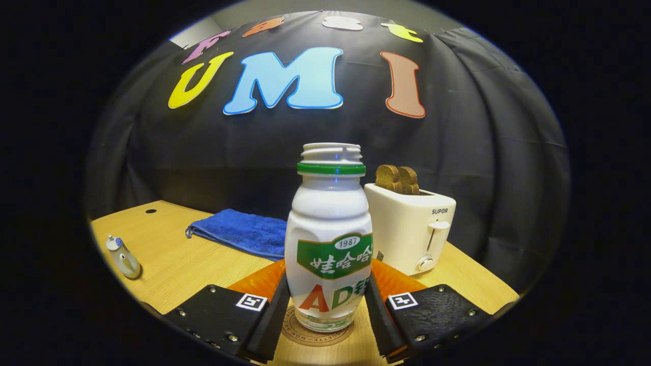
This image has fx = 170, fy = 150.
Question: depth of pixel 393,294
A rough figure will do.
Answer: 72 mm.

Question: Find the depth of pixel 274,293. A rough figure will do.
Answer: 78 mm.

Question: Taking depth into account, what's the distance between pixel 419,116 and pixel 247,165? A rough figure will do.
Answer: 529 mm.

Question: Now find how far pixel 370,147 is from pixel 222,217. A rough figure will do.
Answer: 460 mm.

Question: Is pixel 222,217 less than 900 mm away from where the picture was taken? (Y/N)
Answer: Y.

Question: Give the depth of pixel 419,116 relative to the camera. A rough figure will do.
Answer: 390 mm.

